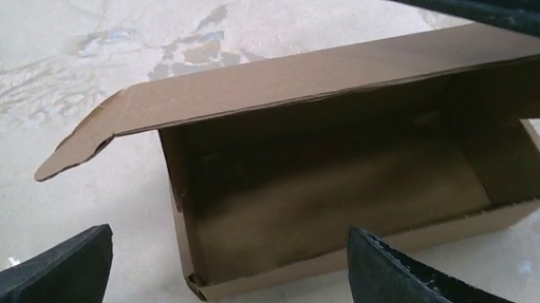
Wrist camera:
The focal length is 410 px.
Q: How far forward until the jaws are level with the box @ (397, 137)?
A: 11.0cm
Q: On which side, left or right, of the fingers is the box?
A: right
